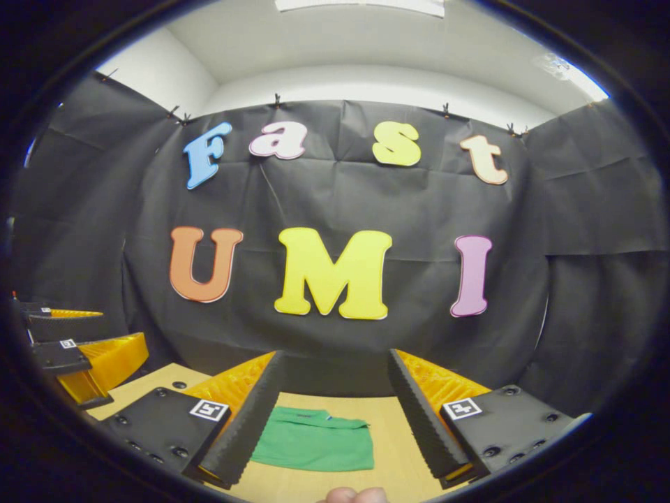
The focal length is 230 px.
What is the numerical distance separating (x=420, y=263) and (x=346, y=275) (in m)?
0.244

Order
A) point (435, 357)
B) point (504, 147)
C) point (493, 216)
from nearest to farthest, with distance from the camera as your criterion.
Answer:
point (435, 357) → point (493, 216) → point (504, 147)

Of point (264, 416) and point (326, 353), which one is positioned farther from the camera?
point (326, 353)

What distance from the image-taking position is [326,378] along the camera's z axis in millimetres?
624

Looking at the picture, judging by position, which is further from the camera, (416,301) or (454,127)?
(454,127)

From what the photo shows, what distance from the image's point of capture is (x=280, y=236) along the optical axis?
2.343 feet

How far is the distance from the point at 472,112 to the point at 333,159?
0.946m

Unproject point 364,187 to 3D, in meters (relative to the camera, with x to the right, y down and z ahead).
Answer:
(0.104, -0.255, 0.750)

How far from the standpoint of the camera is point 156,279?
2.221 feet

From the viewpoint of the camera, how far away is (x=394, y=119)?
82.3cm

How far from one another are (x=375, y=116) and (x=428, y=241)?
2.238 ft

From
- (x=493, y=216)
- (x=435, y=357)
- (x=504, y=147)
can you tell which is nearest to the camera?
(x=435, y=357)

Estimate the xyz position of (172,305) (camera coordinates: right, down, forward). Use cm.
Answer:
(-62.5, 23.0, 66.0)

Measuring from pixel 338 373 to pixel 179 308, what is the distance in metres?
0.636

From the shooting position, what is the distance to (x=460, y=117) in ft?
2.715

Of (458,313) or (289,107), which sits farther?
(289,107)

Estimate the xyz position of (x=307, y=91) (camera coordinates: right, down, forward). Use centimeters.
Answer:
(-14.6, -98.5, 89.6)

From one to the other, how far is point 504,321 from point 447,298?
297 millimetres

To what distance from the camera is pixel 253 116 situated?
2.761ft

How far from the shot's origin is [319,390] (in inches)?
24.41

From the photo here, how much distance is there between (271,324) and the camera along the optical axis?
2.148 ft

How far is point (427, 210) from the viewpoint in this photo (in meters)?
0.728

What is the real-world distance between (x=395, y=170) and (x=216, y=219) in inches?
27.27
